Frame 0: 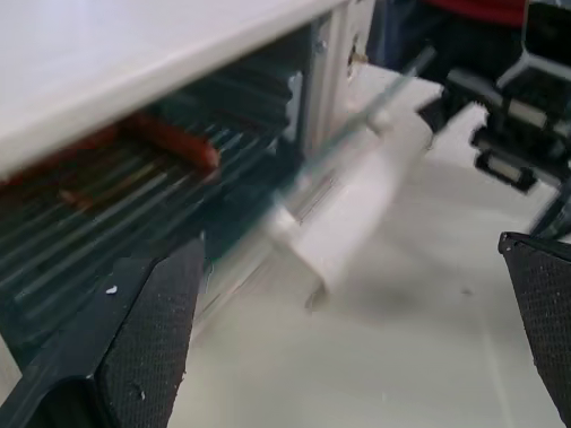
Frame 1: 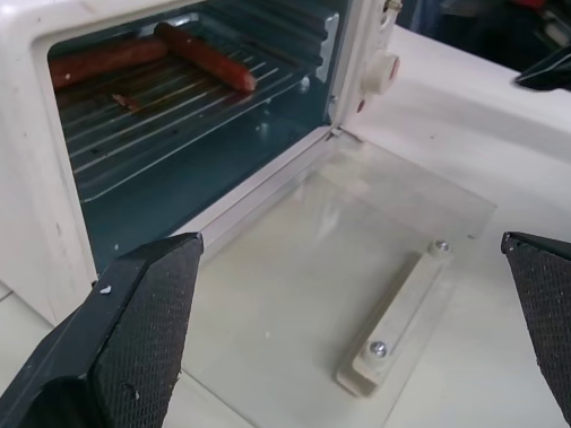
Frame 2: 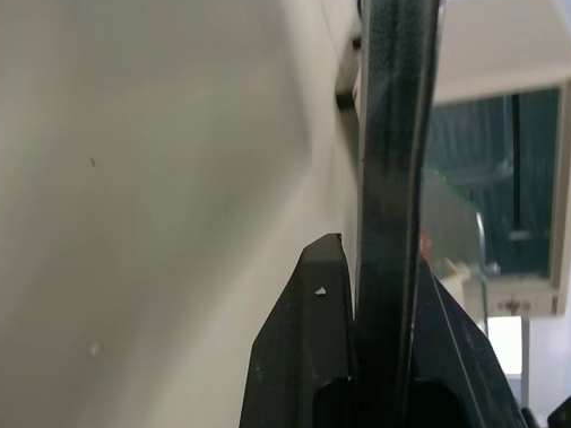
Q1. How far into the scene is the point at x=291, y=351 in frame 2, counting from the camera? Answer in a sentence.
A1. It's roughly 6.6 centimetres from the lens.

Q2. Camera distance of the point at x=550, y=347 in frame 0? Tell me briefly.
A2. 8.2 centimetres or so.

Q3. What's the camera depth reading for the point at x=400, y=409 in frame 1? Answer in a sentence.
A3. It's about 24.7 centimetres away.

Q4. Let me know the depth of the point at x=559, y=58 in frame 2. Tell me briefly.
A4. About 30.3 centimetres.

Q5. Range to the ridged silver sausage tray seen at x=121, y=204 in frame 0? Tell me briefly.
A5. Close to 28.1 centimetres.

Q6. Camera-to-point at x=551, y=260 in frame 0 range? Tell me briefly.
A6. 8.1 centimetres from the camera.

